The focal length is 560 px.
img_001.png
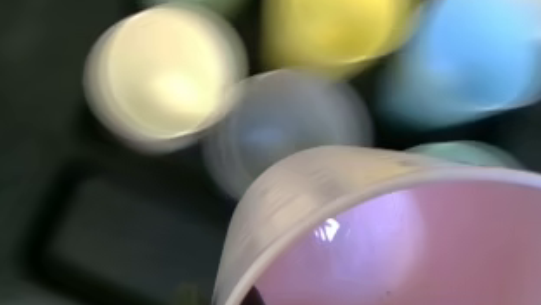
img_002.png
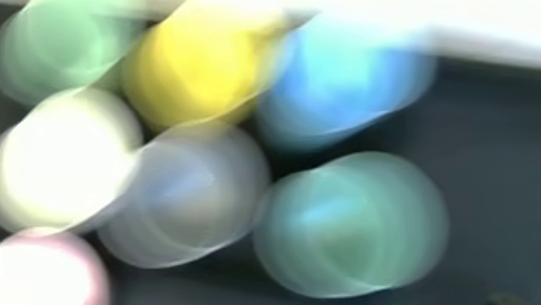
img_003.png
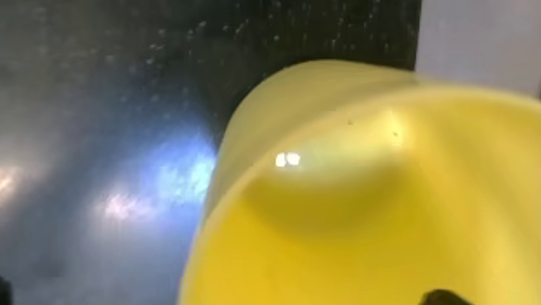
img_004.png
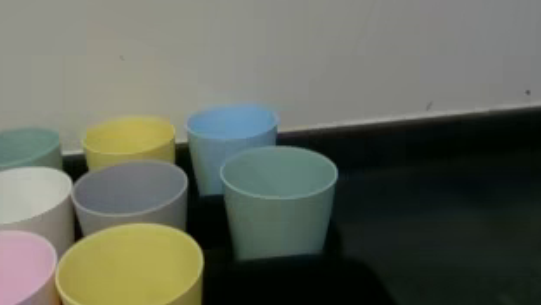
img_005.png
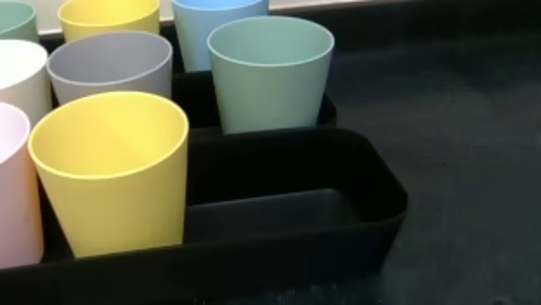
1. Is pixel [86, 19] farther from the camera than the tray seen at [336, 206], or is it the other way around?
pixel [86, 19]
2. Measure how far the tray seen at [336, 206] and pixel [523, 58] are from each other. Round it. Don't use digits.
thirty centimetres
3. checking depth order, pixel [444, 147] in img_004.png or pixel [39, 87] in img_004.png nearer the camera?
pixel [39, 87] in img_004.png
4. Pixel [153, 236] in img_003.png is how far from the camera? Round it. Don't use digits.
eighteen centimetres
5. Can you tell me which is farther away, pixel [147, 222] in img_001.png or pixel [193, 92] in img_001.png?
pixel [147, 222] in img_001.png
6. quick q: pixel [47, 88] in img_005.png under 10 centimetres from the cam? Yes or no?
no
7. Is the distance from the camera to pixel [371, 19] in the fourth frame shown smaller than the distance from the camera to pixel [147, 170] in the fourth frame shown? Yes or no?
no
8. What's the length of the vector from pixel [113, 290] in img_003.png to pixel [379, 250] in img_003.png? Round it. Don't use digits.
nine centimetres
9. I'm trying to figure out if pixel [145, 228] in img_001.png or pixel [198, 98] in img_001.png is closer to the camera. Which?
pixel [198, 98] in img_001.png
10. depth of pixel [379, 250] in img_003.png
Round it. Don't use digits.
sixteen centimetres
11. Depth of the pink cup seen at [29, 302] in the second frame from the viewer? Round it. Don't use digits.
twenty-nine centimetres
